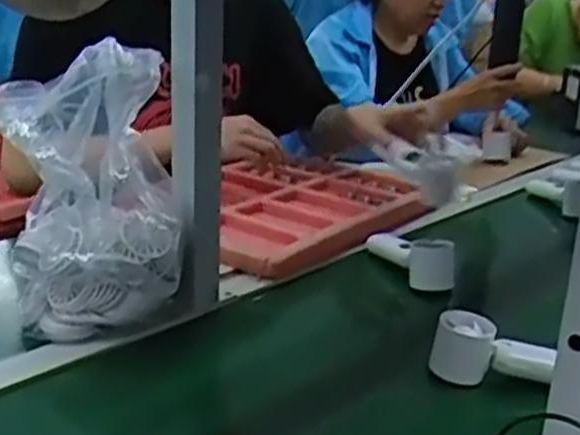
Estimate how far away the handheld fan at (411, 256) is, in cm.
98.6
